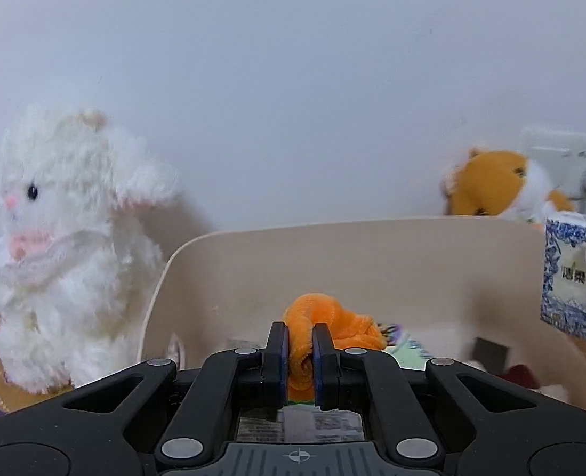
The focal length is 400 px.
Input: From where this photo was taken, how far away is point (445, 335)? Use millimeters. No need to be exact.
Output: The depth is 345 mm.
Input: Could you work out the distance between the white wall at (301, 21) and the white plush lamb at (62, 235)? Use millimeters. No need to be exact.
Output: Close to 243 mm.
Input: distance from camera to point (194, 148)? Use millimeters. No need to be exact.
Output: Roughly 331 mm from the viewpoint.
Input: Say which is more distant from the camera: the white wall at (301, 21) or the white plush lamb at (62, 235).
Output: The white wall, it's more distant.
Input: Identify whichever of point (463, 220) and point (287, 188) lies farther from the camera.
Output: Point (287, 188) is farther.
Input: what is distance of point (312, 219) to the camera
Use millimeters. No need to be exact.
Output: Depth: 387 mm.
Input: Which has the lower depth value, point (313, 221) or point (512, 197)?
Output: Point (512, 197) is in front.
